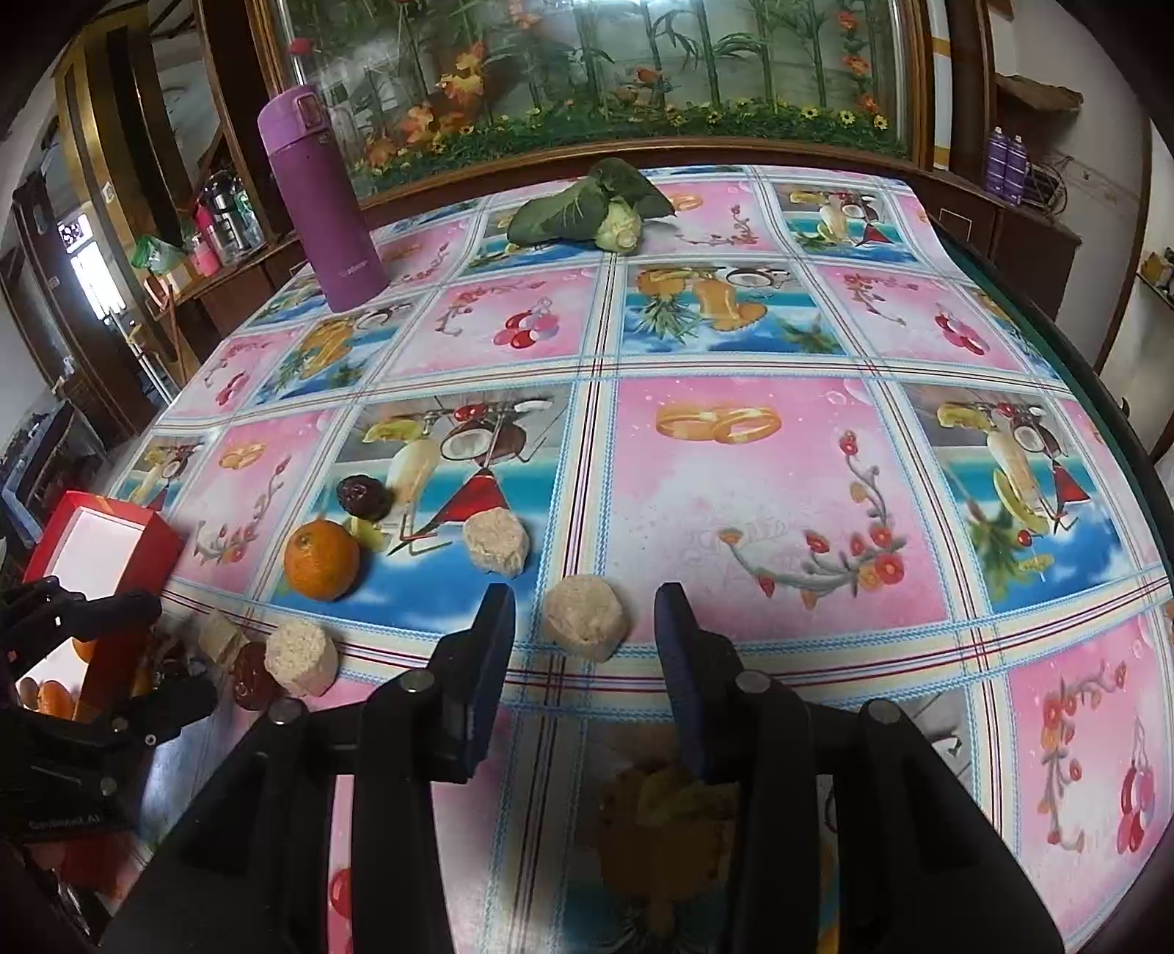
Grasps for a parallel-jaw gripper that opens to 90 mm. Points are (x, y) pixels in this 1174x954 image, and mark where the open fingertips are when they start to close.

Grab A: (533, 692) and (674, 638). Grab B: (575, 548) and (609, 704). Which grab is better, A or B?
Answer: B

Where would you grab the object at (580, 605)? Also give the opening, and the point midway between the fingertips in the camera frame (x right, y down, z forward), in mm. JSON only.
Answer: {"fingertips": [[519, 645], [655, 596]], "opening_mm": 45, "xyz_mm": [2, 42, 135]}

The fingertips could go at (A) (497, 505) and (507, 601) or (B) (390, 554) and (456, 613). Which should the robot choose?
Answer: A

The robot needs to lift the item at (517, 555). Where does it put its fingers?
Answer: [[451, 579], [555, 522]]

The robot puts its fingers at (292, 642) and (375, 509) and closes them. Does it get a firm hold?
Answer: No

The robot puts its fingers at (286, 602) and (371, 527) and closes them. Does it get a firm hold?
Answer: Yes

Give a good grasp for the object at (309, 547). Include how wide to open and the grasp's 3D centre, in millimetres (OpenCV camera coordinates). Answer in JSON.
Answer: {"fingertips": [[313, 642], [360, 511]], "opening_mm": 61, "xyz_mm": [-96, 35, 157]}

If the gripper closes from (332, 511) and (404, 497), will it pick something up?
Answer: Yes

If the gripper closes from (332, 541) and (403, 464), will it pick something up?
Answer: No

